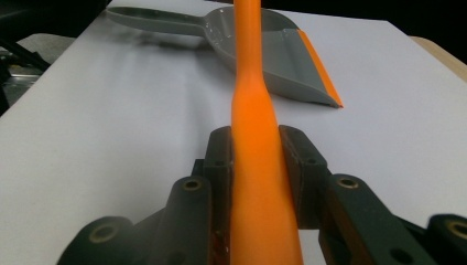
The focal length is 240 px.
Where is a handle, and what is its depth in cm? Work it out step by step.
Pixel: (141, 19)
Endpoints: (107, 14), (201, 26)
Size in the image = sqrt((201 - 107)**2 + (26 - 14)**2) = 95 px
Real size ~ 10.0 cm
Distance from the camera = focal length * real size / size in the image = 240 * 10.0 / 95 = 25.3 cm
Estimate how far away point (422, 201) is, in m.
0.17
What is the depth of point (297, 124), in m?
0.22
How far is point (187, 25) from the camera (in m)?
0.26
